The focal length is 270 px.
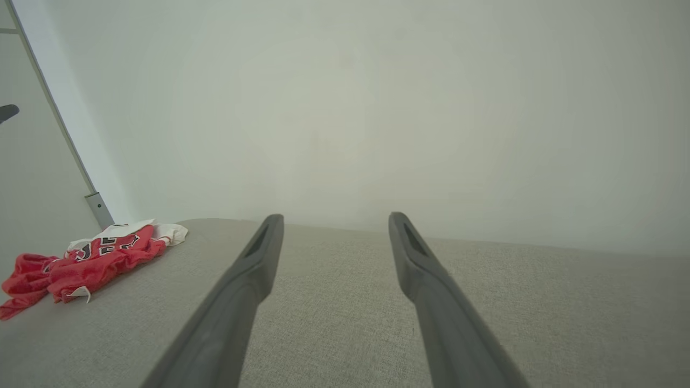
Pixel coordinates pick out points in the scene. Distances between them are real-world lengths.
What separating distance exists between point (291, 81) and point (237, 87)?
145 millimetres

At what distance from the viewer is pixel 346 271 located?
29.6cm

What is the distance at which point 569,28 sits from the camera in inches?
12.86

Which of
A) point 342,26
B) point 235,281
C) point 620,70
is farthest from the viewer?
point 342,26

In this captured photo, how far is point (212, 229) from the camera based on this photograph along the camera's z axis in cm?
48.7

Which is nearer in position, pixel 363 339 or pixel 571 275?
pixel 363 339

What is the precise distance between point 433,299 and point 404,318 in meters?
0.166

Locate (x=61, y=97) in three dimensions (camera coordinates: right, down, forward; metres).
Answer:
(-1.001, -0.404, 0.859)

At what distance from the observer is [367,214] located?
1.832 ft

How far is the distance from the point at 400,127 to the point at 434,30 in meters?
0.149

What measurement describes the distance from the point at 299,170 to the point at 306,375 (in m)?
0.461

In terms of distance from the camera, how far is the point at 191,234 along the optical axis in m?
0.475

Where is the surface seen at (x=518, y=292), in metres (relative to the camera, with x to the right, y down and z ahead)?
(0.158, 0.073, 0.237)

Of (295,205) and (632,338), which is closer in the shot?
(632,338)

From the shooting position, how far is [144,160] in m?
0.823

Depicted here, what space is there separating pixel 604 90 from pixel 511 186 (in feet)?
0.553

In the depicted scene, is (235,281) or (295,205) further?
(295,205)

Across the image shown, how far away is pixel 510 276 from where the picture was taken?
0.260m

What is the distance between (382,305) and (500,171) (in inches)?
12.77

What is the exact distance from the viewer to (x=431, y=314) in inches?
2.77

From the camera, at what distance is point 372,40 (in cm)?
43.1

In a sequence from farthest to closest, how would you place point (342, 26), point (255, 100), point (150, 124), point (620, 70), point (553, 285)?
point (150, 124)
point (255, 100)
point (342, 26)
point (620, 70)
point (553, 285)

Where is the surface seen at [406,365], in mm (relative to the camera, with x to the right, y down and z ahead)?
(43, 109, 184)
